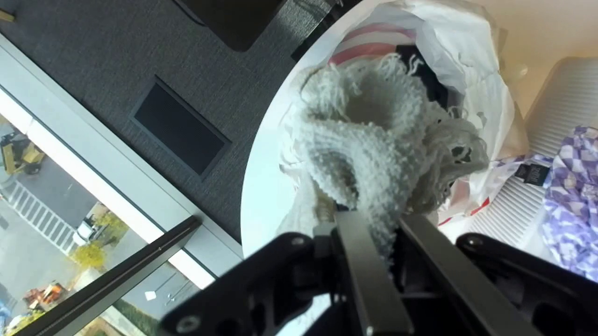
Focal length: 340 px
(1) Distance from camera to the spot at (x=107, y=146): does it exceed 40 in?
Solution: yes
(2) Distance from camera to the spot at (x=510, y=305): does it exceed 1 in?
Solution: yes
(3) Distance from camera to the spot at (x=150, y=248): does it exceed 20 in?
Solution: yes
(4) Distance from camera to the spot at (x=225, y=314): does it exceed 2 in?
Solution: yes
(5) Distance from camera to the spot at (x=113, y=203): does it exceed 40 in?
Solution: yes
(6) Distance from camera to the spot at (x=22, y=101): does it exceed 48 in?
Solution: yes
